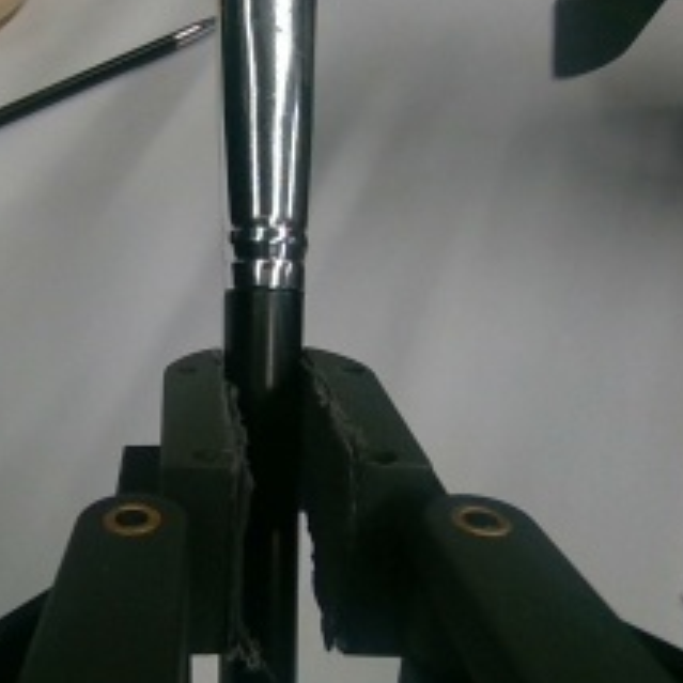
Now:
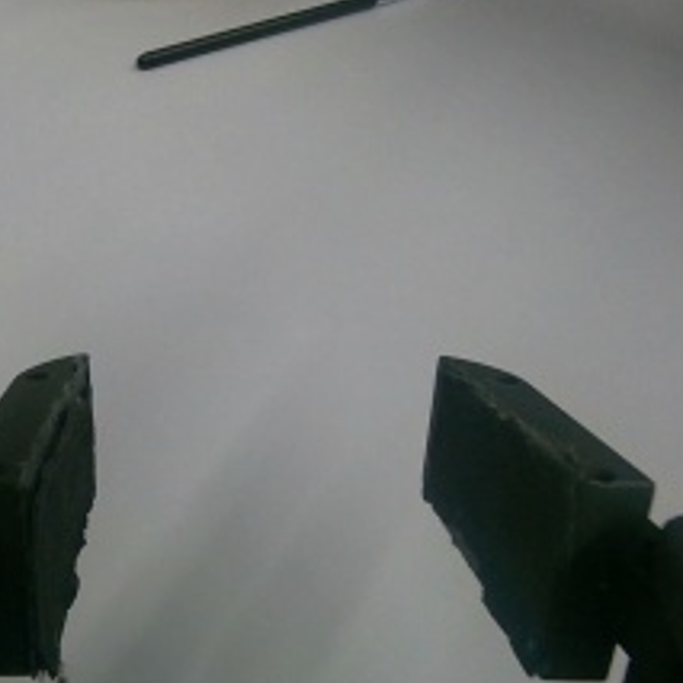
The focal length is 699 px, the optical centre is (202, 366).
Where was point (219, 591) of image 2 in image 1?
out of view
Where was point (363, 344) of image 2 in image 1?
hidden
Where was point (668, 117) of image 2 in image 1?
[463, 154]
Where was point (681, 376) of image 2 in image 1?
[482, 446]
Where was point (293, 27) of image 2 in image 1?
[85, 86]
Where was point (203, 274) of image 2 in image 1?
[10, 411]
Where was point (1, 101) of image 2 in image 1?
out of view
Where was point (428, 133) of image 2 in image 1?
hidden
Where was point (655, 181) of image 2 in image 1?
[453, 230]
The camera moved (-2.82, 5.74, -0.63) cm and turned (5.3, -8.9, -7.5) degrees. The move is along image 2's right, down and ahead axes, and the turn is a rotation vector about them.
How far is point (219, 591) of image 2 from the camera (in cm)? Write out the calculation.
In image 1: out of view, so can't triangulate
Depth by eye ≈ 17.0 cm
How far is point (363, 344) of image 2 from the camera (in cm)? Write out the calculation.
In image 1: hidden, so can't triangulate
Depth by eye ≈ 21.2 cm
